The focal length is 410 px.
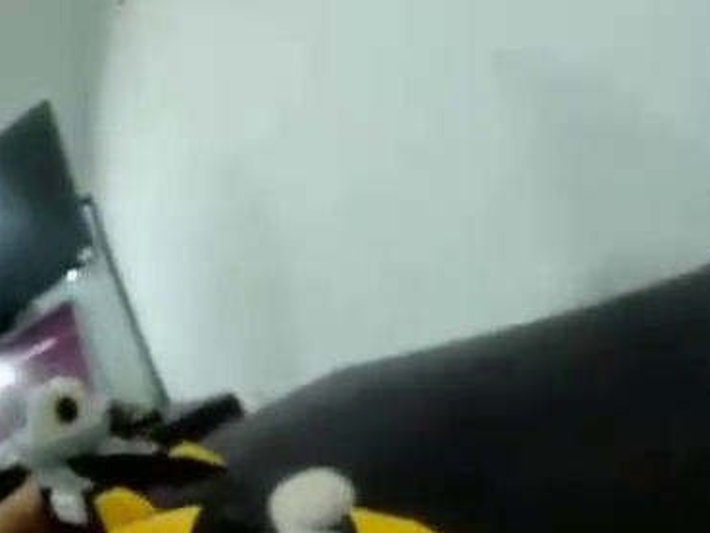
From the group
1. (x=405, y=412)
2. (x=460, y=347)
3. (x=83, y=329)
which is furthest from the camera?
(x=83, y=329)

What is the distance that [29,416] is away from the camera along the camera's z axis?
22.4cm

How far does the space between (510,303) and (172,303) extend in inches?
48.82

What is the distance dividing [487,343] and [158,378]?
1.829 meters

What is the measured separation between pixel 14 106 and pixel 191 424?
5.218 feet

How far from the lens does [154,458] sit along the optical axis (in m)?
0.253

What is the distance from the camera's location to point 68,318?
616mm

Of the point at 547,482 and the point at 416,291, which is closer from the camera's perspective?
the point at 547,482

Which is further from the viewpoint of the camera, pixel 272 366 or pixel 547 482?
pixel 272 366

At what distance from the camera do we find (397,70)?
1.757ft

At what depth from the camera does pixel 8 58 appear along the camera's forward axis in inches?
41.25

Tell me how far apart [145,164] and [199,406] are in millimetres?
842

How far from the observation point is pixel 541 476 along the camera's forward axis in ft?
0.527

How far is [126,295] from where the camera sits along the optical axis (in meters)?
1.874

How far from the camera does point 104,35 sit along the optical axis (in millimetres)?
1244

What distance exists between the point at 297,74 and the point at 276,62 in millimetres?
65

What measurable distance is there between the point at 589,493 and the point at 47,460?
0.352 meters

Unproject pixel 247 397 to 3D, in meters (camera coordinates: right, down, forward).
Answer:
(-0.321, 0.395, 1.158)

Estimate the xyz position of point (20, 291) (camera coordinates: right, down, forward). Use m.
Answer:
(-0.600, 0.024, 0.560)

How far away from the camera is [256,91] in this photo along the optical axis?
753mm

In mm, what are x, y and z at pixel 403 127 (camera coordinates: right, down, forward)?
(74, -199, 564)

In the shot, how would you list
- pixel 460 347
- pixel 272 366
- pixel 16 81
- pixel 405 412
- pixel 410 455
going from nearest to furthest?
pixel 410 455
pixel 405 412
pixel 460 347
pixel 272 366
pixel 16 81

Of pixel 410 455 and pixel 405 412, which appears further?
pixel 405 412
